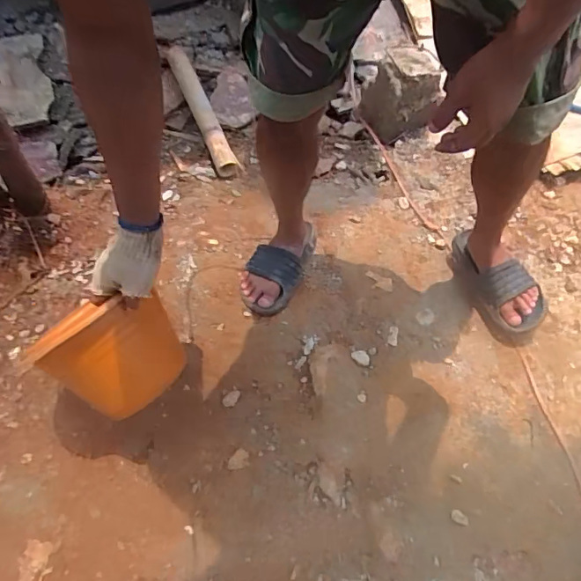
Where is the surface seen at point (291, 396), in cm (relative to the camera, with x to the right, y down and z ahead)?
(0.2, 19.5, 90.9)

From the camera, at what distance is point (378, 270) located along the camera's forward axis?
113.2 centimetres

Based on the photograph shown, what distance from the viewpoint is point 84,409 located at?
909mm

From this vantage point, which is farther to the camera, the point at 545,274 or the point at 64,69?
the point at 64,69

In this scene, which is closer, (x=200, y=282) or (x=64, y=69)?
(x=200, y=282)

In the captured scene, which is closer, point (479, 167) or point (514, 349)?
point (479, 167)

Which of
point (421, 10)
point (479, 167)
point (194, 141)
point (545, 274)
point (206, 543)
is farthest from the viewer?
point (421, 10)

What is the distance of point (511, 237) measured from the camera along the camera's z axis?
121.8 cm

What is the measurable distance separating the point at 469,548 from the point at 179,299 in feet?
2.310

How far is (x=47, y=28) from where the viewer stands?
154.7 centimetres

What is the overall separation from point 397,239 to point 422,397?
0.428 meters

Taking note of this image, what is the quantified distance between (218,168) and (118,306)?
798 millimetres

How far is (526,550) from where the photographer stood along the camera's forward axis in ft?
2.686

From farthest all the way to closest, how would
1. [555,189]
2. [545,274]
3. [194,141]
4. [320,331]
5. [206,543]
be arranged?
[194,141] → [555,189] → [545,274] → [320,331] → [206,543]

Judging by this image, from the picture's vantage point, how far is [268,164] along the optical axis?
936 mm

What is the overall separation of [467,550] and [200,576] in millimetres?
437

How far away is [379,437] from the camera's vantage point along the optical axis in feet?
2.897

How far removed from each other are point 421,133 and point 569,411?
83.1 centimetres

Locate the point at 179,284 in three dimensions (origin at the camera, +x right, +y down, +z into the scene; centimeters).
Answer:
(-24.1, -1.2, 106.6)

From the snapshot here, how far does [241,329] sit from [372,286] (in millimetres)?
310

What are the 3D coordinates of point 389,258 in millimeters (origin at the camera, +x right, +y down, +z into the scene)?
(232, -75, 1157)

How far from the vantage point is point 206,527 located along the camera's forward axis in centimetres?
81.9

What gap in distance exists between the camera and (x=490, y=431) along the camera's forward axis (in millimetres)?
897
